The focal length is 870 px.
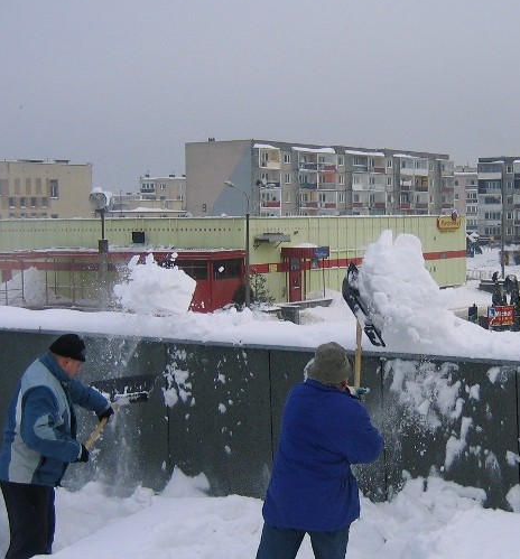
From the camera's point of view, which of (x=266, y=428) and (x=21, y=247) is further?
(x=21, y=247)

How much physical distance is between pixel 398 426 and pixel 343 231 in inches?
1588

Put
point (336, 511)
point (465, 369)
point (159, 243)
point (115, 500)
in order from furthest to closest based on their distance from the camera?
point (159, 243)
point (115, 500)
point (465, 369)
point (336, 511)

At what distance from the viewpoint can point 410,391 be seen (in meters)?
4.68

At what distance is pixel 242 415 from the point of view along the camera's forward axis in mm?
5205

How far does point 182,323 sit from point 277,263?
34.0 metres

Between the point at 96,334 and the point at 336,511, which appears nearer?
the point at 336,511

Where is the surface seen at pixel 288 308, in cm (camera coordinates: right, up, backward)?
(116, -118, -3529)

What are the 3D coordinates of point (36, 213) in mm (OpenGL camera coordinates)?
(-16843, 4982, -65256)

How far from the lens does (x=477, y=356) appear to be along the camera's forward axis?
14.8 ft

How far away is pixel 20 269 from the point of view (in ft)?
131

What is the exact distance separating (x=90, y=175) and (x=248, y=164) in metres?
13.1

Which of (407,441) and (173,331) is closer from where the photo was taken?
(407,441)

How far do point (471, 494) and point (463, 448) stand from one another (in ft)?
0.77

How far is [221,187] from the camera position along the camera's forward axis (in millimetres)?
71108

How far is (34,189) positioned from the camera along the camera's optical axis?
66005 mm

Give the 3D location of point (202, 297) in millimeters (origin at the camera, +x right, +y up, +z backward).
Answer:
(-2178, -677, -32757)

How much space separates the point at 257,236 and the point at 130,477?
107 feet

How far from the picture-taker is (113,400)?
205 inches

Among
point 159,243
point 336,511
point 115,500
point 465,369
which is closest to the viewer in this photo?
point 336,511

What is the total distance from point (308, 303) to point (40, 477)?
32.9 m

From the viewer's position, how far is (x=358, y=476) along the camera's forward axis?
15.9 feet

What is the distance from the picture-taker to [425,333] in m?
4.65
